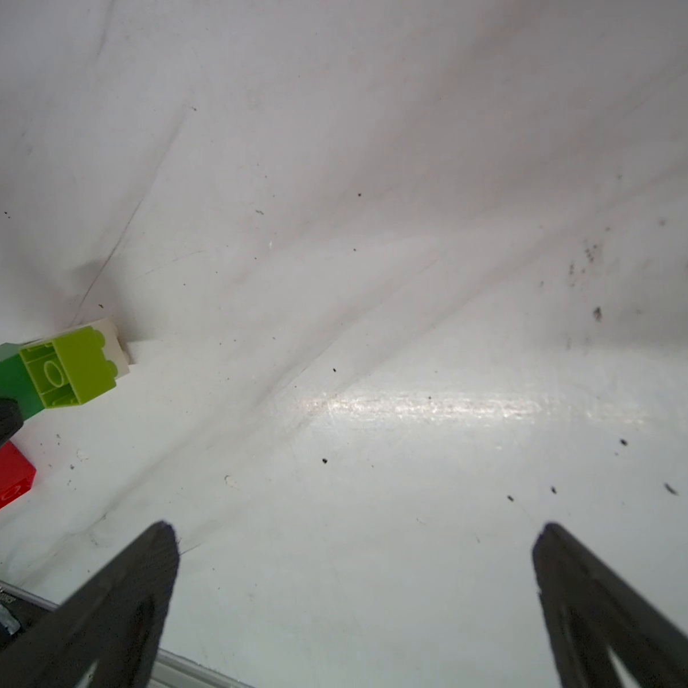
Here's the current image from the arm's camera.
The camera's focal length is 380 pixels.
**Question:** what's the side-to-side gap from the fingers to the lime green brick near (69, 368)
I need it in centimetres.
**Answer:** left 13.5 centimetres

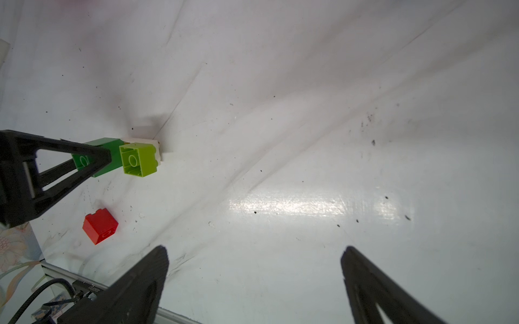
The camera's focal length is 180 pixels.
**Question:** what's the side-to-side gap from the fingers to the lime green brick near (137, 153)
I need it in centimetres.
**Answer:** left 13.3 centimetres

